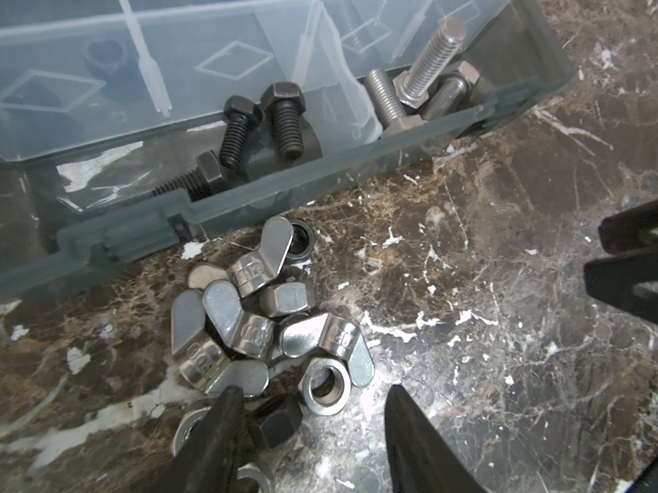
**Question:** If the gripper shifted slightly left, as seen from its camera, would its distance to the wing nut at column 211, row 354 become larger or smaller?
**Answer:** smaller

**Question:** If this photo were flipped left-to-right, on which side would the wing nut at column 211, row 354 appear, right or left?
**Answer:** right

